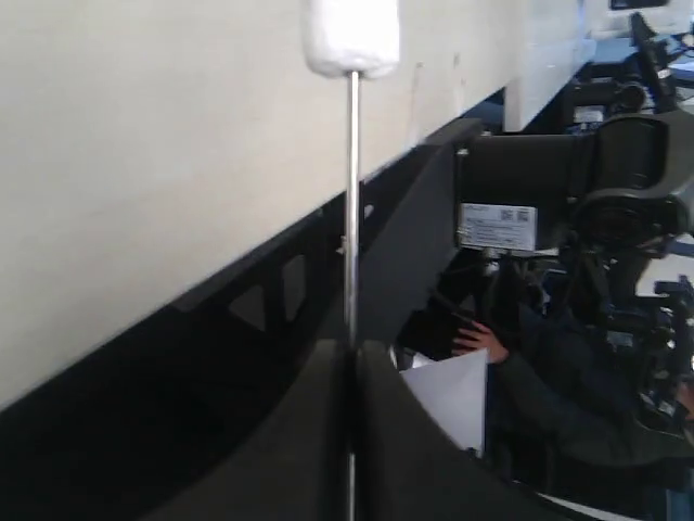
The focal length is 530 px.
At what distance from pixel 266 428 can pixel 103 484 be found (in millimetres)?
136

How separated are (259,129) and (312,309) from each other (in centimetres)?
10.9

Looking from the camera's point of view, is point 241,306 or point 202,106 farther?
point 241,306

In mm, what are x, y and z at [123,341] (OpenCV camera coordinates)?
(-76, 36, 184)

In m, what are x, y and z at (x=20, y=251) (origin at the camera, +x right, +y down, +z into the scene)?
(-0.091, 0.004, 0.150)

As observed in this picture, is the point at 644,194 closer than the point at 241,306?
No

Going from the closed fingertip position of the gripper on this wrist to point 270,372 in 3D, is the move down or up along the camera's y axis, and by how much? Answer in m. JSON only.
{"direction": "down", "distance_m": 0.037}

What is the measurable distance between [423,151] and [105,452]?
12.23 inches

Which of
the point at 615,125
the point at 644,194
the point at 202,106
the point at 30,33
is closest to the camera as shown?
the point at 30,33

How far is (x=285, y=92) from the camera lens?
0.259 metres

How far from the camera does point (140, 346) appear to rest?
0.628 ft

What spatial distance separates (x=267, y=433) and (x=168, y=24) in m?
0.161

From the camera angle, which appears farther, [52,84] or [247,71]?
[247,71]

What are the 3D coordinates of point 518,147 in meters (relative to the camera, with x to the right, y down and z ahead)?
(0.143, -0.073, 0.440)

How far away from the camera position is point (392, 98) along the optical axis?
1.235 ft

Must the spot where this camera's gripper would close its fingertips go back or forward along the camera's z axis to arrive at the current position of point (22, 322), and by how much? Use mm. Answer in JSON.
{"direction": "forward", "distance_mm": 33}

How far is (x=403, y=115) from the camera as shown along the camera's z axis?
15.72 inches

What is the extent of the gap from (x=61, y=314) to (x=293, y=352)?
0.460ft

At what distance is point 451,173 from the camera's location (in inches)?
17.59

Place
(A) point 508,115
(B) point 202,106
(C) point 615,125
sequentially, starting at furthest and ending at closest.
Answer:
(A) point 508,115 → (C) point 615,125 → (B) point 202,106

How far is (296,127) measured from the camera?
0.887 feet

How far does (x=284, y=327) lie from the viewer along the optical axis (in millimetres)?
277

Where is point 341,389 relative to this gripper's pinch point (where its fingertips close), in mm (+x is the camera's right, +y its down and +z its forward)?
(-2, -5, -24)

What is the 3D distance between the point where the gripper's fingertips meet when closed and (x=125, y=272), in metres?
0.101

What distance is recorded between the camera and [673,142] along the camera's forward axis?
0.396 metres

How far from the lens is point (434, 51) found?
44.7 cm

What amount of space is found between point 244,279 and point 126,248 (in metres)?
0.068
